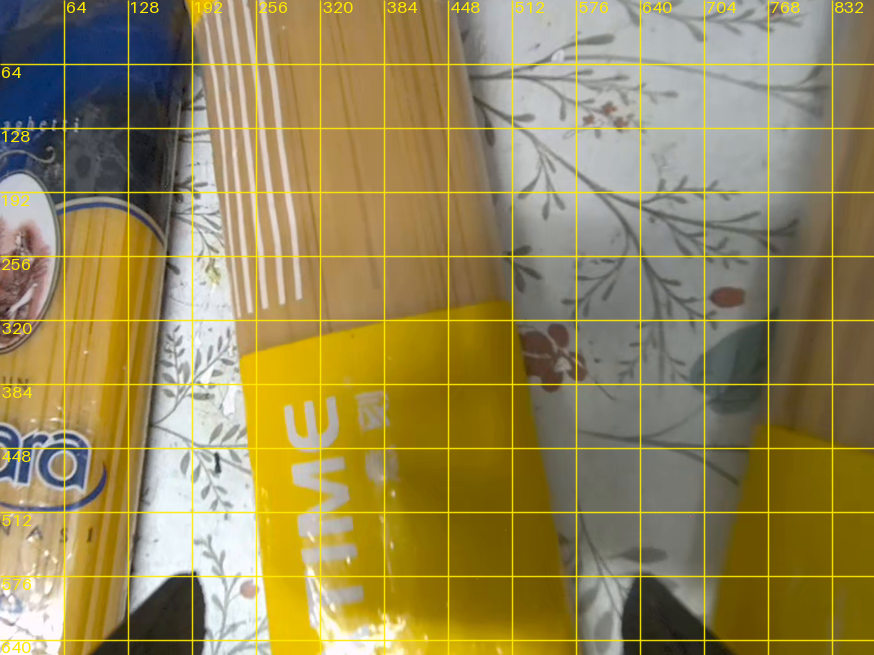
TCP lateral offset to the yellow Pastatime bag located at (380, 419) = Left by 0.7 centimetres.
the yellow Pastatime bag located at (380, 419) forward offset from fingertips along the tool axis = 4.7 centimetres.
